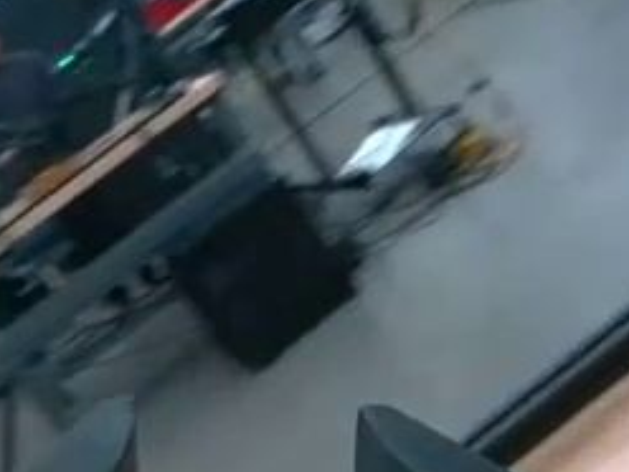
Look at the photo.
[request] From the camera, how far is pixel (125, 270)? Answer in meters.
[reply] Maybe 2.993 m.
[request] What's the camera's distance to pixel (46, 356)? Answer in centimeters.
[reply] Close to 346.8 cm.
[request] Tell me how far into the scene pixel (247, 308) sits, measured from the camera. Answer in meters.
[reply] The camera is 2.819 m from pixel (247, 308).
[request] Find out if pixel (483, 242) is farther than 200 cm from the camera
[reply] yes
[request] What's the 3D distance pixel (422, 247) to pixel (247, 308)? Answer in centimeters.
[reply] About 64.4 cm apart.
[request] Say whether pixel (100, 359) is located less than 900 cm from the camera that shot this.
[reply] yes
